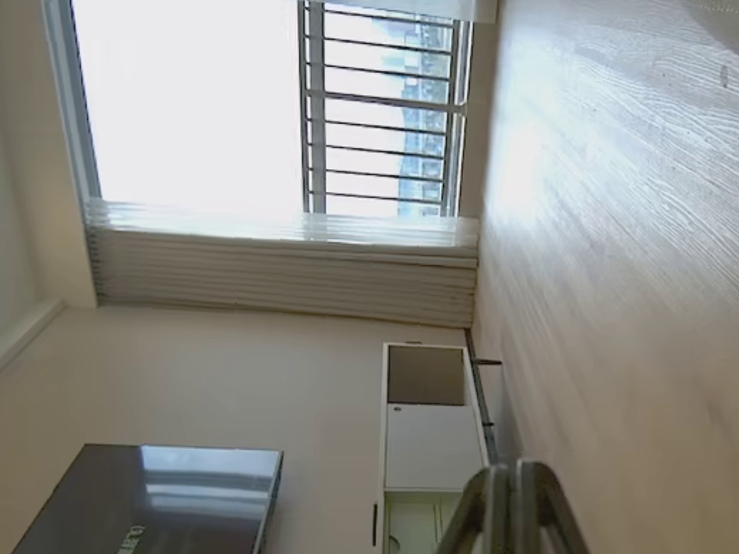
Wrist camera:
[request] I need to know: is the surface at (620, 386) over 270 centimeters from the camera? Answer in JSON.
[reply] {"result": false}
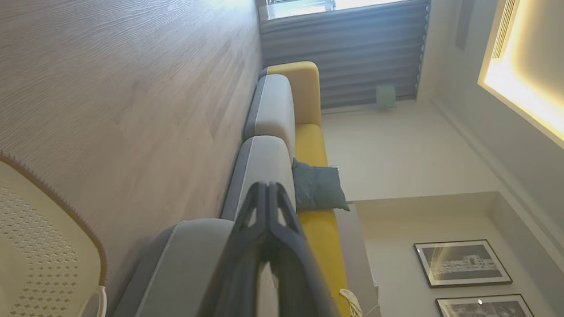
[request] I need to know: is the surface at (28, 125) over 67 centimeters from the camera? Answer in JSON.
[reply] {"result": false}
